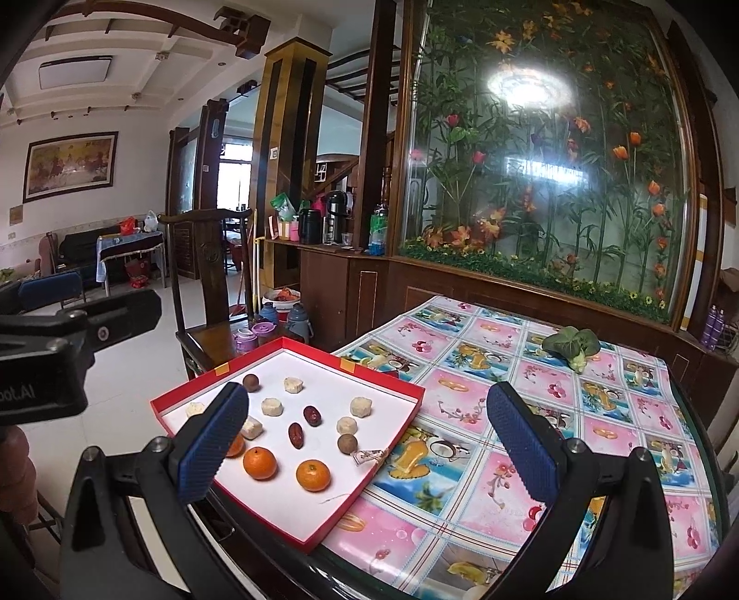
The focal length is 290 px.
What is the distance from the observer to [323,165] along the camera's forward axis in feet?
18.379

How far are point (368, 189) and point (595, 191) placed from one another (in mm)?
1345

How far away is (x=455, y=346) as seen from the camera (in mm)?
580

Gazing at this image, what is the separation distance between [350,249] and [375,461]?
1.625m

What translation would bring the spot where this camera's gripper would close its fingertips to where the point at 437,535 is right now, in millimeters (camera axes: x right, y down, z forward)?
(64, 176, 62)

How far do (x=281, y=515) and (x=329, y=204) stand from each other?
1958 mm

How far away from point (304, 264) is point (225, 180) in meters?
3.798

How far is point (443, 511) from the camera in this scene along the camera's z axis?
0.720 feet

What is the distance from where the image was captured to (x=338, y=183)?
7.021 ft

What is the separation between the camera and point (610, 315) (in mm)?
1016

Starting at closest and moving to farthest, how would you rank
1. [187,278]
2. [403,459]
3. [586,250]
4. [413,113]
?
1. [403,459]
2. [586,250]
3. [413,113]
4. [187,278]

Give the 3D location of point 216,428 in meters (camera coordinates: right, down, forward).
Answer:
(-0.052, 0.043, 0.082)

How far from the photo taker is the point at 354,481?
24.2 cm

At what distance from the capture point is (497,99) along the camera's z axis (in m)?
1.147

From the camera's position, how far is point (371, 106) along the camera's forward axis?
4.869 feet

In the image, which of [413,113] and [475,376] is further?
[413,113]

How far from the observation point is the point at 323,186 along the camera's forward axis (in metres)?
2.111

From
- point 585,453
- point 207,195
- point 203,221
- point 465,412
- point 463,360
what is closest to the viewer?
point 585,453

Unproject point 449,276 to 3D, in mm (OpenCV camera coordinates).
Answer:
(446, -149, 1487)

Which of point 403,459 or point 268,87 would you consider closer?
point 403,459

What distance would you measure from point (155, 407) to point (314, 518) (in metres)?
0.237

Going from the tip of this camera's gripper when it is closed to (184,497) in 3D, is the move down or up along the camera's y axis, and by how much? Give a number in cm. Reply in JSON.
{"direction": "down", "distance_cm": 1.9}

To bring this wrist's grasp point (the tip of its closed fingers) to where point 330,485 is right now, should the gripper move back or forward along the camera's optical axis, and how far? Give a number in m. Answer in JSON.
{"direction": "forward", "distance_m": 0.106}

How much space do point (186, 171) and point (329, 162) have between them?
3.035 metres

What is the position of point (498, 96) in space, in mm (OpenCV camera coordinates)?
(731, -1154, 1139)

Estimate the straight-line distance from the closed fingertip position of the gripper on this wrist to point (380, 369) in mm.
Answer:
354

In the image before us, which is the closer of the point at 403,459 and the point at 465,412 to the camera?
the point at 403,459
